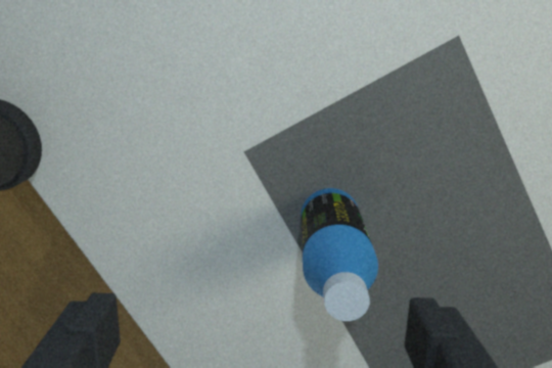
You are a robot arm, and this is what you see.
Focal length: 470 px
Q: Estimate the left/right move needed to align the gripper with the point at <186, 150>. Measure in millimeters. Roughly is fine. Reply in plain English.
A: Maybe 77mm left.
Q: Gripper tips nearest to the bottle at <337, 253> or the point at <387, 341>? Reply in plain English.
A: The bottle at <337, 253> sits closer.
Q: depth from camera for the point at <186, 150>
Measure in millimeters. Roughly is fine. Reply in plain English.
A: Roughly 456mm from the viewpoint.
